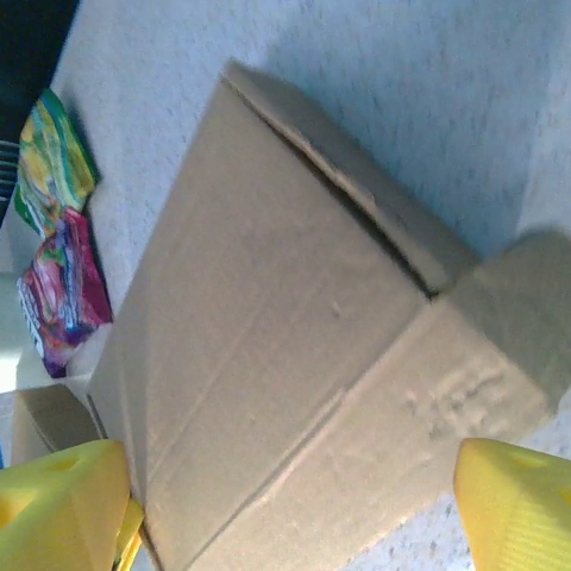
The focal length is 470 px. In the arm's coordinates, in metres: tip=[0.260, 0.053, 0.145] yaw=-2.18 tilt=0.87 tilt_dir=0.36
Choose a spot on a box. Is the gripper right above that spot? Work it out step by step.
Box: pixel (294, 370)
Going straight down, the gripper lands at: (471, 391)
Offset right in the picture ≈ -0.076 m
Offset up in the picture ≈ -0.001 m
Picture right, in the arm's axes = (cos(yaw), sin(yaw)) = (cos(-2.18), sin(-2.18)) = (-0.572, -0.820)
Picture up, in the arm's axes = (-sin(yaw), cos(yaw)) = (0.820, -0.572)
Move = offset right × picture right + offset up × picture up = -0.076 × (-0.572, -0.820) + (-0.001) × (0.820, -0.572) = (0.043, 0.063) m
New position = tip + move = (0.260, 0.053) + (0.043, 0.063) = (0.303, 0.116) m
Length of the move = √(0.043² + 0.063²) = 0.076 m
Lined up (within 0.02 m)? 0.076 ≥ 0.02, so no
